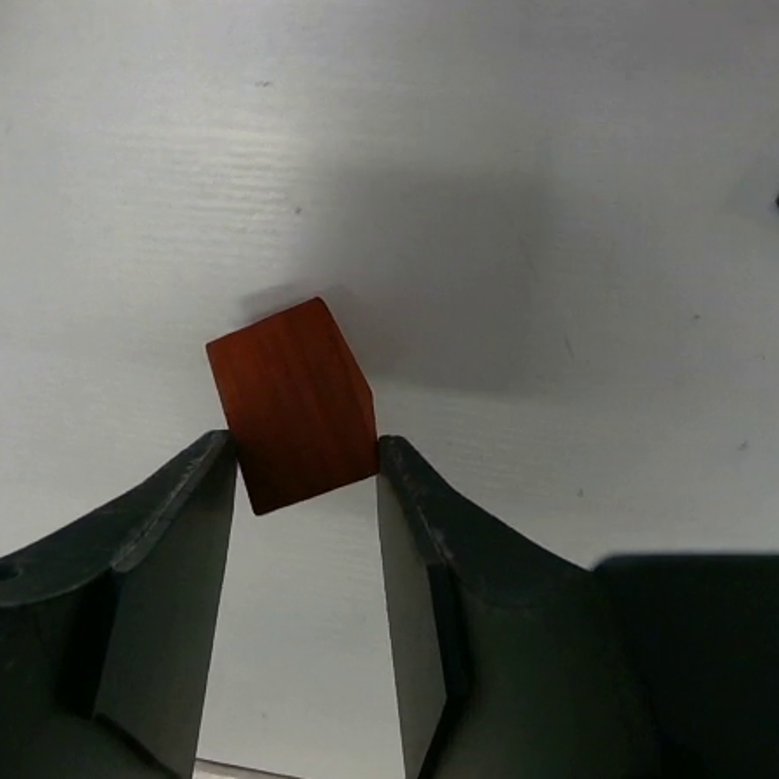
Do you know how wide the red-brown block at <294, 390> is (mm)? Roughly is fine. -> around 31mm
